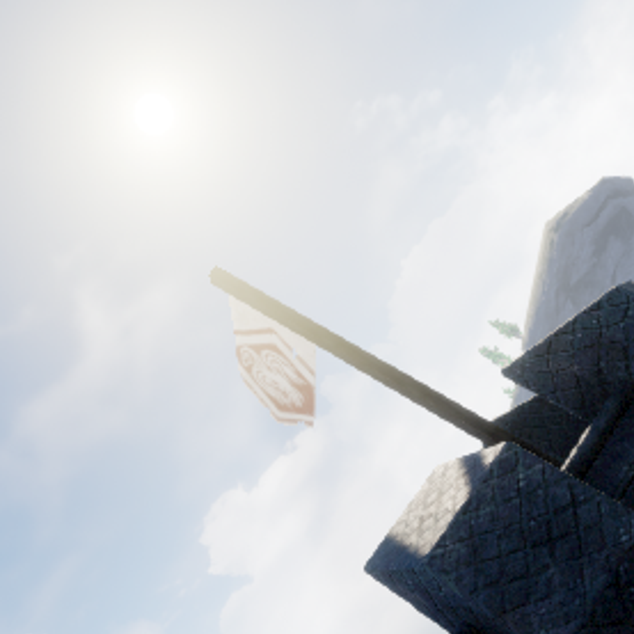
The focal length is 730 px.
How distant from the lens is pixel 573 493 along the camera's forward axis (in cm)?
593

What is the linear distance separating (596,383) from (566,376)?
0.27 meters

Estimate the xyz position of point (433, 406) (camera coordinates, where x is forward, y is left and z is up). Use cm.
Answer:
(829, -129, -106)

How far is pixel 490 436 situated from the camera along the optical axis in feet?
26.4

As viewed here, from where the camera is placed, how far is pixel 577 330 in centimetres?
722

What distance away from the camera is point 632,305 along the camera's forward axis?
7.02m

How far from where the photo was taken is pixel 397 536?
666 centimetres

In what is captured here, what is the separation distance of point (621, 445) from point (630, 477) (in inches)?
14.2

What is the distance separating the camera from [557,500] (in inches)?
232

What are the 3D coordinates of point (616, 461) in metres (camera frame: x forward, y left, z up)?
(6.62, -2.63, -1.33)

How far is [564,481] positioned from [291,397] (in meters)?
5.18

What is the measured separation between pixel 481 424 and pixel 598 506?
7.61 feet

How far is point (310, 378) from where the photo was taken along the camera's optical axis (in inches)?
388

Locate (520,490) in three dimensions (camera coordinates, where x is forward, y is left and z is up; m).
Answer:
(5.96, -1.64, -1.45)

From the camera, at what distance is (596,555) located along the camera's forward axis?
563cm

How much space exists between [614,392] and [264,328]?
4.38m

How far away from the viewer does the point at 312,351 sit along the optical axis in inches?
367
